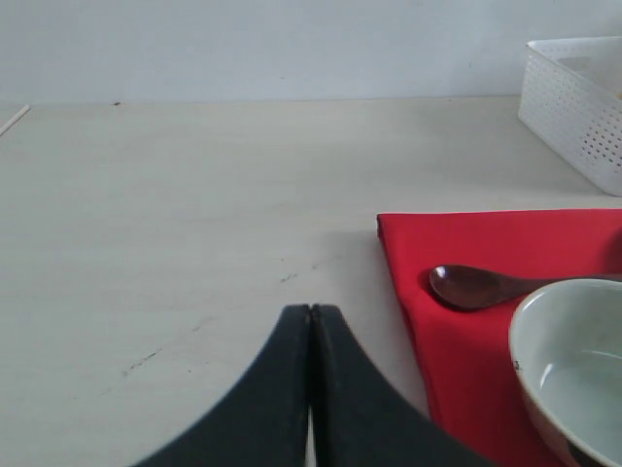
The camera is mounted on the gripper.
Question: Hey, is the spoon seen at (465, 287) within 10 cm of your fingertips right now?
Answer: no

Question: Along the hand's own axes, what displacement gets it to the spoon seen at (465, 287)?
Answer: right by 11.2 cm, then down by 10.3 cm, then forward by 20.8 cm

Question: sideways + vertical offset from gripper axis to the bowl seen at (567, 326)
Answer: right by 15.4 cm, then down by 9.5 cm

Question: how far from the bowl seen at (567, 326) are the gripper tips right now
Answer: 23.3 cm

